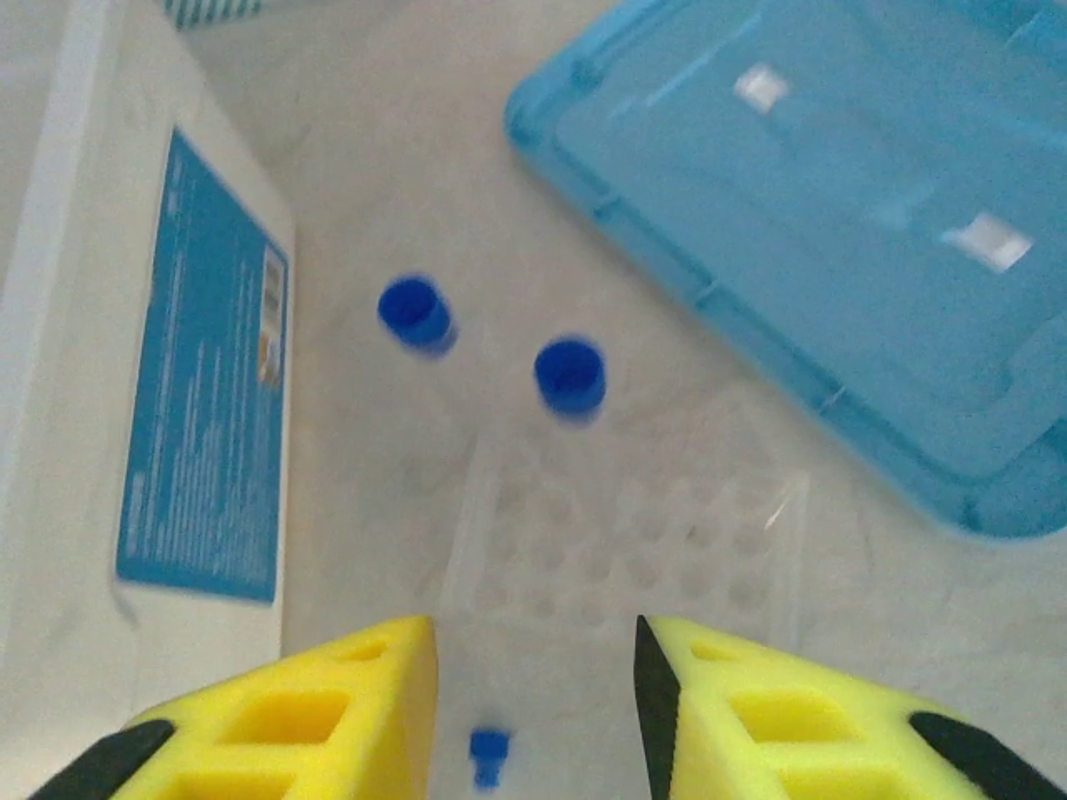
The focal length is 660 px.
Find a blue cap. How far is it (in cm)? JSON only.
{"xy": [569, 367], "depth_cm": 13.9}
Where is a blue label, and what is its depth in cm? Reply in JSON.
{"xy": [202, 500], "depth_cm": 24.5}
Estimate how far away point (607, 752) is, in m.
0.257
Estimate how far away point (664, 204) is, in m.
0.336
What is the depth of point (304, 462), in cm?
32.8
